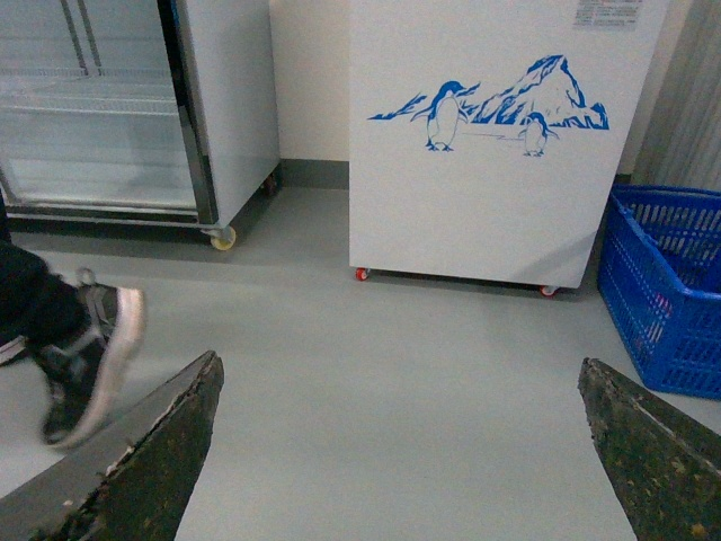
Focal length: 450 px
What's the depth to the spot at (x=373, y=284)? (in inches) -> Looks like 40.2 in.
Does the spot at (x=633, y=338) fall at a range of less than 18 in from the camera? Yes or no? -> no
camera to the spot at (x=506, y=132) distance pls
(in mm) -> The camera is 808 mm from the spot at (x=506, y=132).
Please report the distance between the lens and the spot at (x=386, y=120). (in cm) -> The spot at (x=386, y=120) sits about 83.8 cm away.
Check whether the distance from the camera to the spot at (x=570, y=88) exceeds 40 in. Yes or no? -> no
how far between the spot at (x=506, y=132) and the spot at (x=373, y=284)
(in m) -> Roughly 0.420 m.
